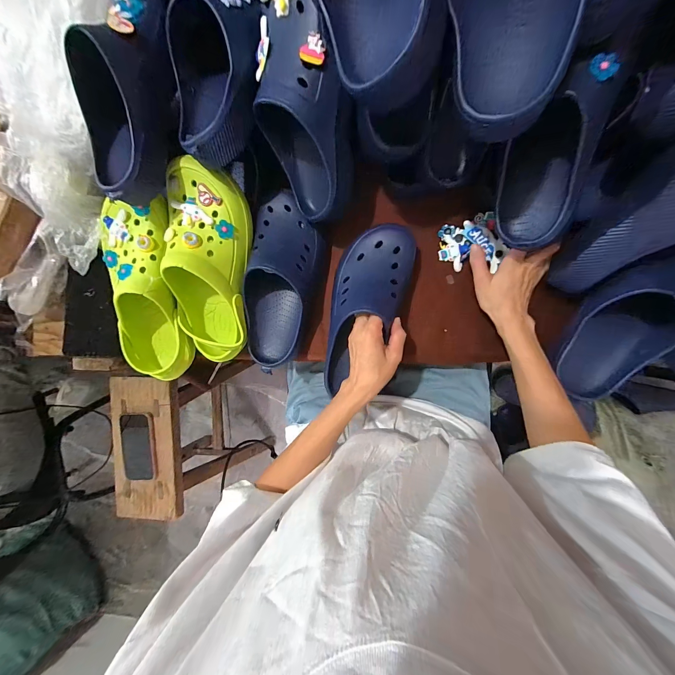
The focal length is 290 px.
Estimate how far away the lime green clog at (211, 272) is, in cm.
42.8
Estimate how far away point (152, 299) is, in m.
0.400
